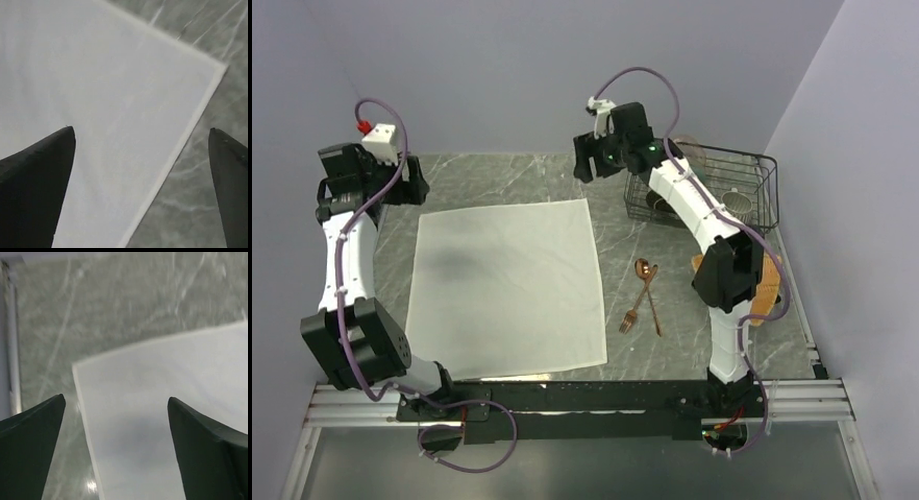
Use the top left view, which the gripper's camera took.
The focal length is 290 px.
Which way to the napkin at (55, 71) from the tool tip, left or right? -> left
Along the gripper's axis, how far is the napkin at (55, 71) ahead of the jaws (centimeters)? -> 20.0
